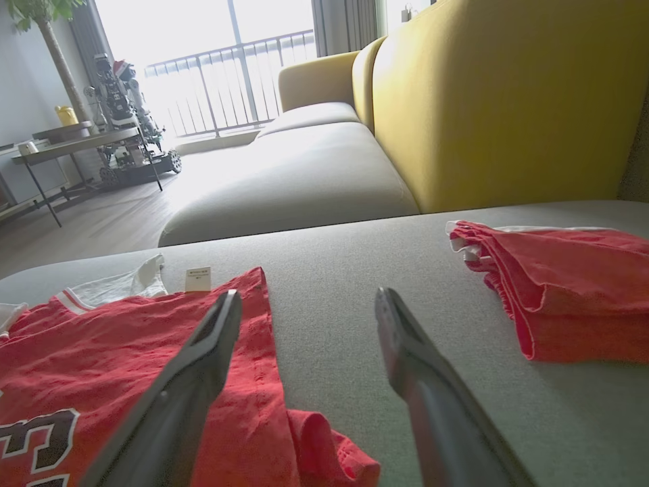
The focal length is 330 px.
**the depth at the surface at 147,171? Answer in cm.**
Maybe 278.0 centimeters.

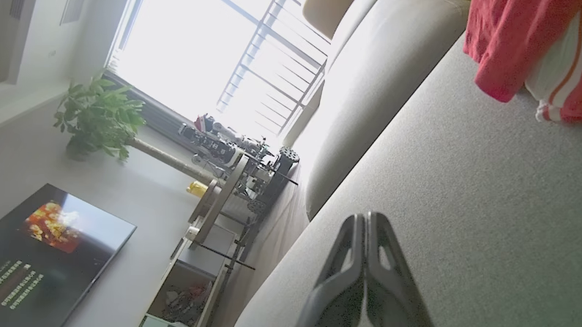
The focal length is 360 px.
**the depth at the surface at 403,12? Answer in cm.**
Maybe 76.8 centimeters.

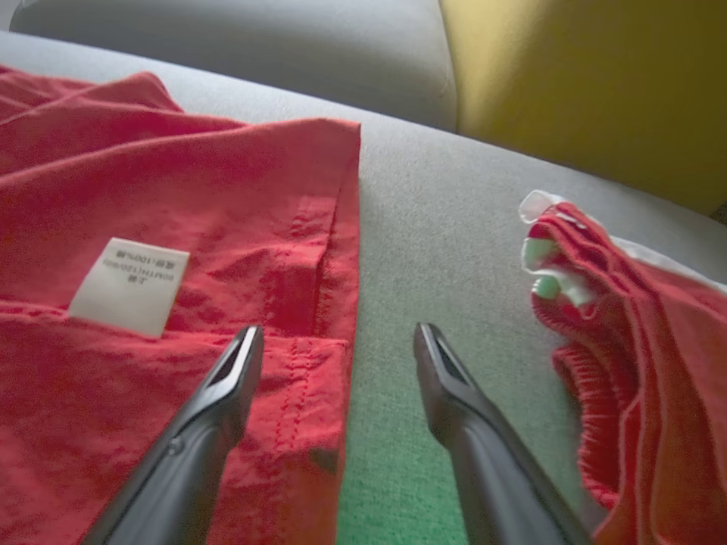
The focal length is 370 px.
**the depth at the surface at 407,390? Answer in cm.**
Maybe 14.0 centimeters.

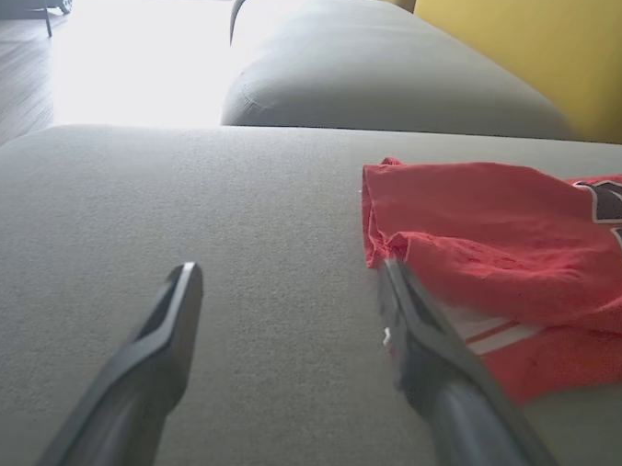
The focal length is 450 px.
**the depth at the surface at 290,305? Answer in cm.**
Maybe 26.3 centimeters.

